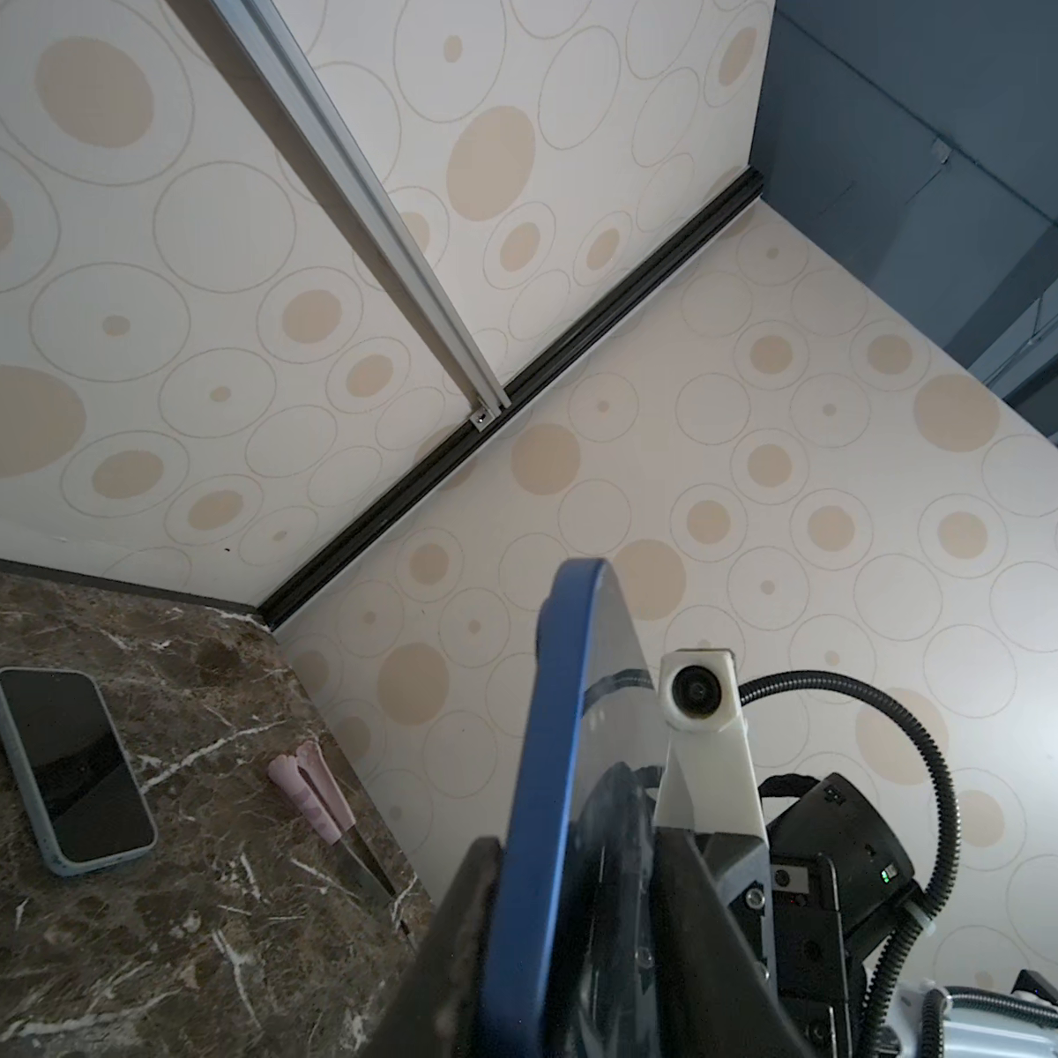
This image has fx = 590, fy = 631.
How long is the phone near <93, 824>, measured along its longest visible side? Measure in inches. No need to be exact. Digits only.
6

